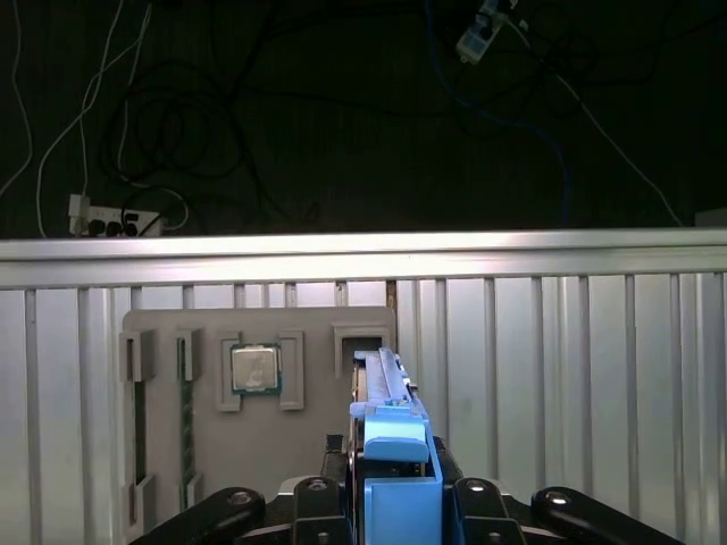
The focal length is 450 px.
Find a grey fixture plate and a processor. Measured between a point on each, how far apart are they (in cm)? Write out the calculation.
Grey fixture plate: at (308, 329), depth: about 34.3 cm
Processor: at (256, 368), depth: about 33.2 cm
Offset in the image plane: about 4.6 cm
Depth offset = 34.3 - 33.2 = 1.1 cm
Distance = sqrt(offset in the image plane^2 + depth offset^2) = sqrt(4.6^2 + 1.1^2) = 4.7 cm
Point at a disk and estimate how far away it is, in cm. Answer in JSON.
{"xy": [385, 392], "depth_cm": 16.4}
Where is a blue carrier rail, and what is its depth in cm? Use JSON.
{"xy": [402, 506], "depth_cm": 11.5}
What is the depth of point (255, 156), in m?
1.176
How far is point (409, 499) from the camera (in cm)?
11.5
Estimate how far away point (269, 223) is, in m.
1.179
